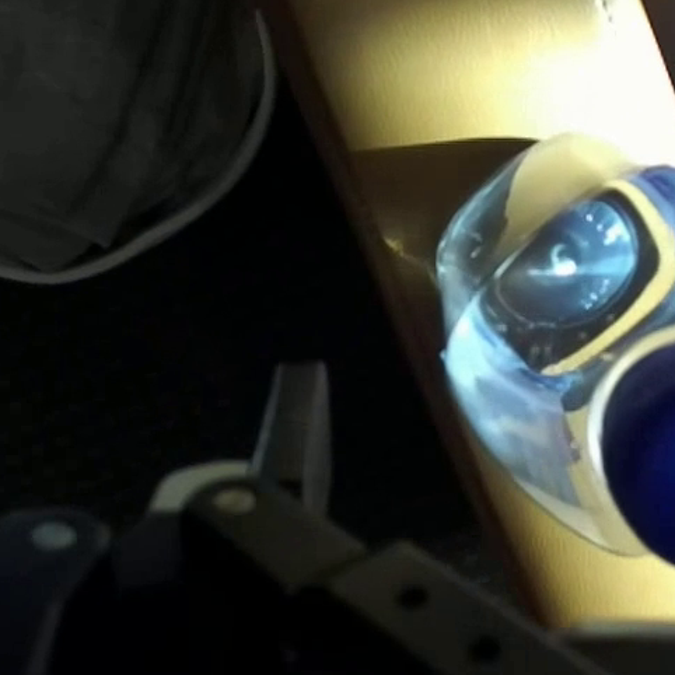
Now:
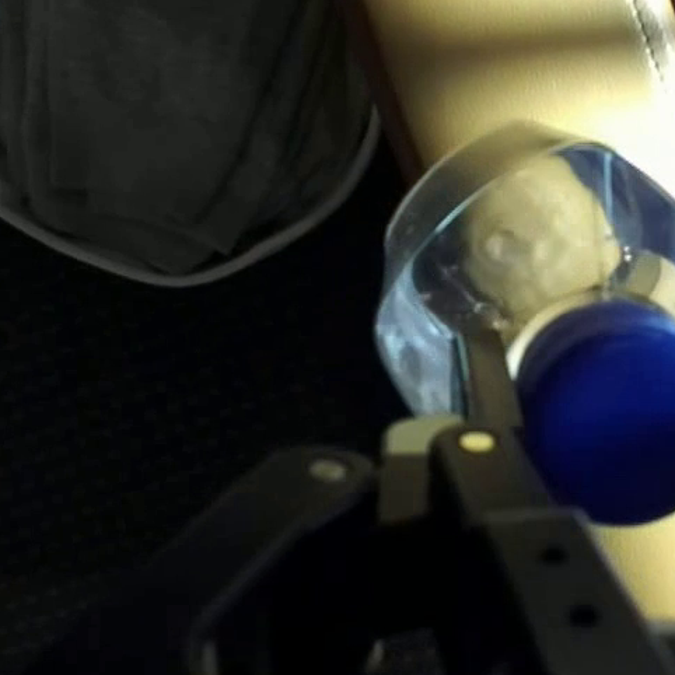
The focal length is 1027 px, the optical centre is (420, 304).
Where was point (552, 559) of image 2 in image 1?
on the gripper
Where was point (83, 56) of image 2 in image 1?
out of view
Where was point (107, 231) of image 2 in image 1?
out of view
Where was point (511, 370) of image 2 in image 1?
moved
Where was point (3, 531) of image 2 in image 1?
out of view
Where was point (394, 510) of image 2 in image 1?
on the gripper
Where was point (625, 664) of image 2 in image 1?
on the gripper
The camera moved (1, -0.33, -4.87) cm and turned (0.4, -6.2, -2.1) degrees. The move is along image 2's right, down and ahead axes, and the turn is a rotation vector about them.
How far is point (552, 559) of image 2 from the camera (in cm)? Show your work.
Same point in image 1: it moves with the camera, so can't triangulate
Depth by eye ≈ 9.8 cm
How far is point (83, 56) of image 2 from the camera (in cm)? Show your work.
Same point in image 1: out of view, so can't triangulate
Depth by eye ≈ 70.0 cm
